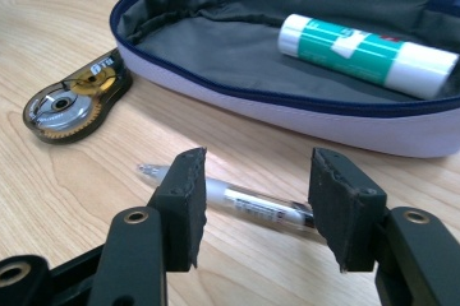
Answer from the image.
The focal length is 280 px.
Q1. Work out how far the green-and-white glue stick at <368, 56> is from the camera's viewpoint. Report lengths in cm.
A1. Depth: 15.5 centimeters.

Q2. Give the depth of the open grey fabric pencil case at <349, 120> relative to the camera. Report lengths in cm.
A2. 12.3 centimeters from the camera.

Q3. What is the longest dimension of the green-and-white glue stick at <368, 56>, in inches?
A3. 3.8 inches or so.

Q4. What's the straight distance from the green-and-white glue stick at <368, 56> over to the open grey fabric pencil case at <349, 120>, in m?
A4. approx 0.057 meters

